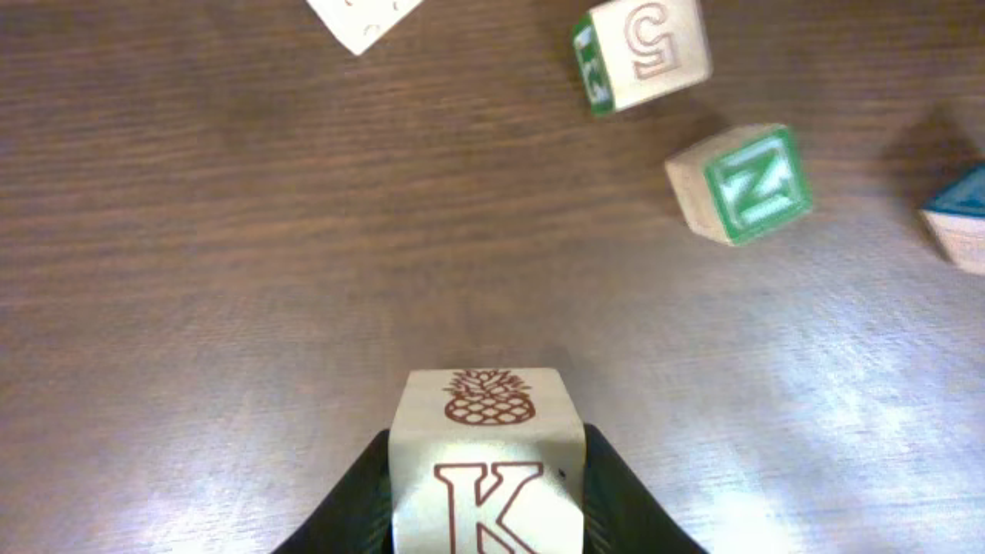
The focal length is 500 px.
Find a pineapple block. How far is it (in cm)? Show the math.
Location: (487, 431)
Opposite edges: (390, 460), (584, 460)
Size in pixels = 584 - 390 = 194 px
Physical size ≈ 3.0 cm
Distance from the camera = focal length * physical size / size in pixels = 500 * 3.0 / 194 = 7.7 cm
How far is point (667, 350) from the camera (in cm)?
20.5
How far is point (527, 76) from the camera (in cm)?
17.6
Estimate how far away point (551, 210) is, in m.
0.188
